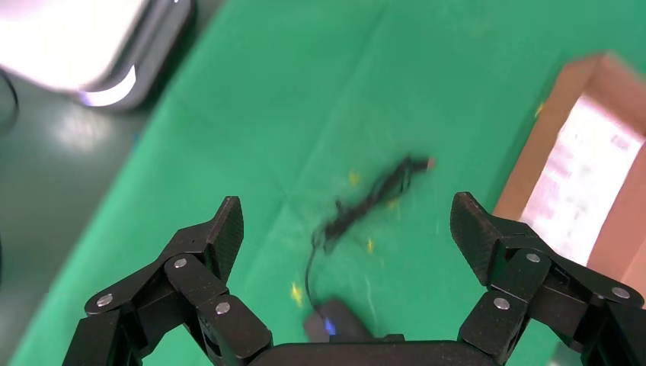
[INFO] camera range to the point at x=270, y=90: 14.1 inches
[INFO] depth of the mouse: 14.9 inches
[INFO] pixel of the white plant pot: Not in frame
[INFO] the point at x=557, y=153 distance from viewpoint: 17.6 inches
